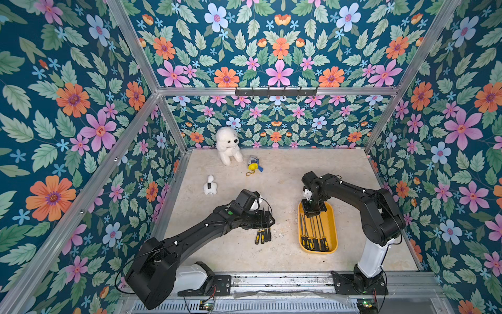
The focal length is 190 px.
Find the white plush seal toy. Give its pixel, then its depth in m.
(227, 140), 1.032 m
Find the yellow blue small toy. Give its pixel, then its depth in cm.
(252, 163), 109.9 cm
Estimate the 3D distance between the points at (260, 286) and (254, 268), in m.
0.068
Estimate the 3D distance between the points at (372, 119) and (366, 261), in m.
0.809
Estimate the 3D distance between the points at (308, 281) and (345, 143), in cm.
84.2
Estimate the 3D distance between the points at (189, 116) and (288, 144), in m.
0.618
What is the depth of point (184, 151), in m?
1.249
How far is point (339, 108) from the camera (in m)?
1.051
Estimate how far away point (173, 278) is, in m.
0.436
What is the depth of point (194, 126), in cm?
113.8
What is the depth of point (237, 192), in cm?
102.7
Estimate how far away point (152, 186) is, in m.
0.961
